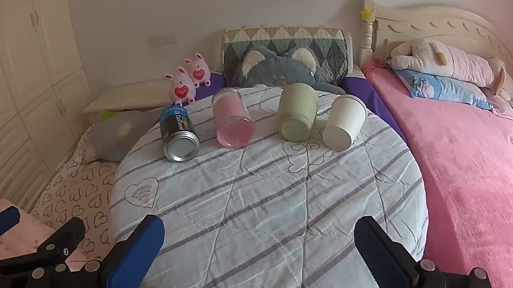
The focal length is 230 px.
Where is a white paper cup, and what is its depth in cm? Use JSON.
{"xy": [343, 121], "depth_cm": 36.7}
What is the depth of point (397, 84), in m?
0.979
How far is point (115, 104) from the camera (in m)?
1.349
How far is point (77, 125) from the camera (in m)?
1.613
